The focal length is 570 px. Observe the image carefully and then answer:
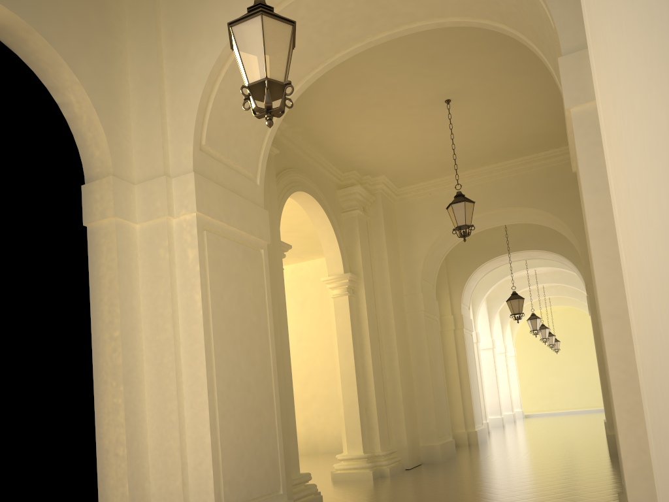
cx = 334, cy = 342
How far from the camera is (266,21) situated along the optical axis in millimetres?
3604

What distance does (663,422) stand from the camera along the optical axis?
96 centimetres

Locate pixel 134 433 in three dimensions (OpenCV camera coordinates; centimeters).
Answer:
(-198, 91, 567)

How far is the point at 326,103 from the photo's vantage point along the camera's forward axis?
9726mm

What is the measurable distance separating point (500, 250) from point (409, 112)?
8102 millimetres

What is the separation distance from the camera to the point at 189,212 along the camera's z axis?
232 inches

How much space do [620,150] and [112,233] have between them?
220 inches

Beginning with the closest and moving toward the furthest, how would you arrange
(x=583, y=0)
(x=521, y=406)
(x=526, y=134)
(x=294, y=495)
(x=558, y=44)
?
1. (x=583, y=0)
2. (x=558, y=44)
3. (x=294, y=495)
4. (x=526, y=134)
5. (x=521, y=406)

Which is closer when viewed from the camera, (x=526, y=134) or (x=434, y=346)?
(x=526, y=134)

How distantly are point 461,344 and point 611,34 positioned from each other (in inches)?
674

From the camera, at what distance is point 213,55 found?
5.94 metres

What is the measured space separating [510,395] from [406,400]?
1808 cm

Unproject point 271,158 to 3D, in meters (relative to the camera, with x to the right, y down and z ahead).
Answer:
(-1.02, -2.96, 9.22)

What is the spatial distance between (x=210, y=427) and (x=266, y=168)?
4.93 metres

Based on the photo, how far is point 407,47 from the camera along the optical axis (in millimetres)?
8390

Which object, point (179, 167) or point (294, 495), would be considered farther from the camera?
point (294, 495)

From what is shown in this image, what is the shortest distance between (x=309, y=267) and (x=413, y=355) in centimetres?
761

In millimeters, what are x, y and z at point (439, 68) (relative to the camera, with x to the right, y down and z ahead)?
(1652, -4305, 9014)

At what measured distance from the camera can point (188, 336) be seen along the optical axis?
19.1 ft

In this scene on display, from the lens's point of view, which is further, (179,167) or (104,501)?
(179,167)

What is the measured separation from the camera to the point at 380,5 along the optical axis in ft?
19.9

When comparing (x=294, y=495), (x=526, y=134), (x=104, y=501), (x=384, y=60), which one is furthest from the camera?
(x=526, y=134)

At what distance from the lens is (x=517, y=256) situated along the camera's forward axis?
17772mm
